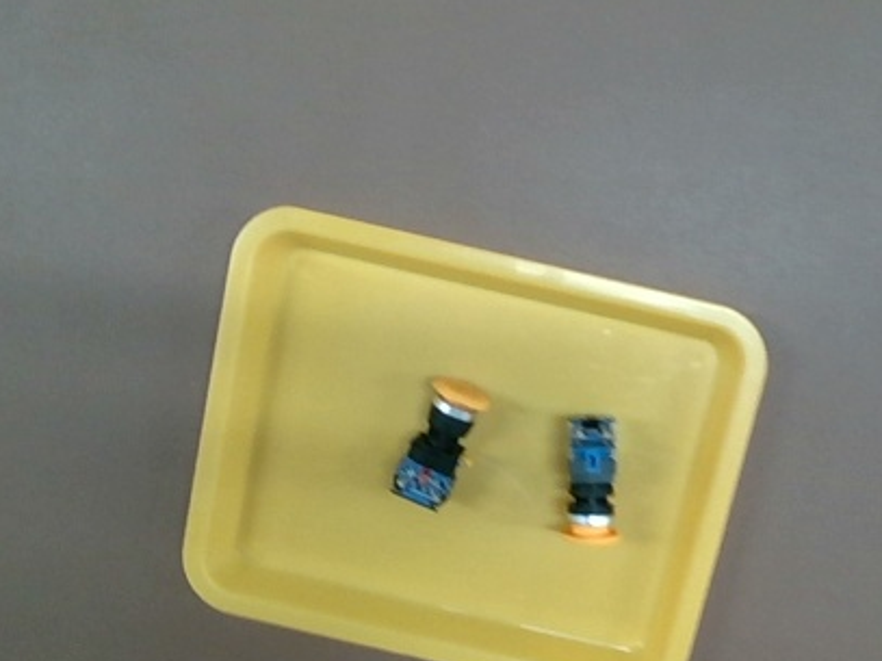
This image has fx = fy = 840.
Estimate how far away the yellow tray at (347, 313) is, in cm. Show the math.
Physical size: about 33.1 cm
Edge pixels: (208, 397), (727, 517)
Apparent size = sqrt((727 - 208)^2 + (517 - 397)^2) = 533 px
Distance from the camera = focal length * physical size / apparent size = 840 * 33.1 / 533 = 52.2 cm
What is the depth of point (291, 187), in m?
0.526
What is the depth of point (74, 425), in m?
0.555
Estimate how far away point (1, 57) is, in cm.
52.1
